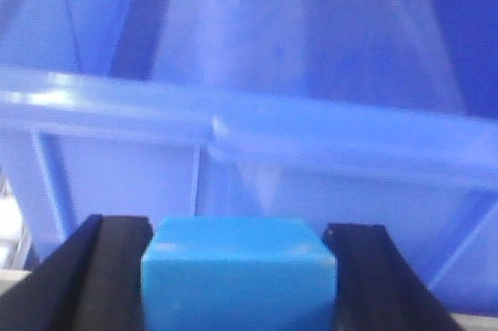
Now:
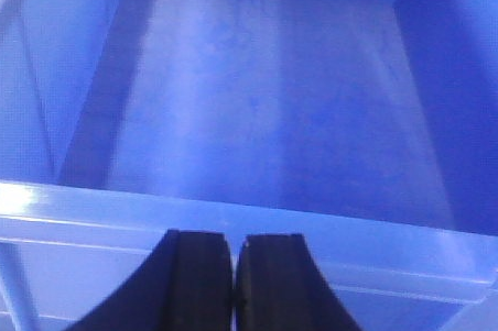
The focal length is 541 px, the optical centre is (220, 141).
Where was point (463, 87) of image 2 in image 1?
[491, 27]
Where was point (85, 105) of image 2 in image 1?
[115, 54]
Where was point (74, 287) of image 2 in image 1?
[116, 194]
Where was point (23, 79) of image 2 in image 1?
[61, 10]
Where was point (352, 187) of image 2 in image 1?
hidden
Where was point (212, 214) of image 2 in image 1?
[250, 103]
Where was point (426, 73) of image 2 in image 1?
[453, 20]
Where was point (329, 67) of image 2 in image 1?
[355, 19]
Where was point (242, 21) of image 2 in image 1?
out of view
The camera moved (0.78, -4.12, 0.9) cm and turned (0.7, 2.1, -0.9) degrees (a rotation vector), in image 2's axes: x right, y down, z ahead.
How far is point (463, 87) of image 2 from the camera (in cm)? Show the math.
In image 1: (491, 27)
Lens distortion: small
With the camera's turn undone = (491, 27) rotated by (-0.7, -2.1, 0.9) degrees = (468, 40)
Disparity in y = 40 - 87 = -47 px
Pixels from centre = 40 - 141 = -101 px
Depth = (focal length * move down - pixels from centre * move ahead) / disparity = (541 * (-4.12) - (-101) * 0.9) / (-47) = (-2228.92 - (-90.9)) / (-47) = -2138.02 / (-47) = 45.5 cm
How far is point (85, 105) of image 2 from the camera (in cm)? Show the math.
In image 1: (115, 54)
Lens distortion: small
With the camera's turn undone = (115, 54) rotated by (-0.7, -2.1, 0.9) degrees = (96, 58)
Disparity in y = 58 - 105 = -47 px
Pixels from centre = 58 - 141 = -83 px
Depth = (focal length * move down - pixels from centre * move ahead) / disparity = (541 * (-4.12) - (-83) * 0.9) / (-47) = (-2228.92 - (-74.7)) / (-47) = -2154.22 / (-47) = 45.8 cm
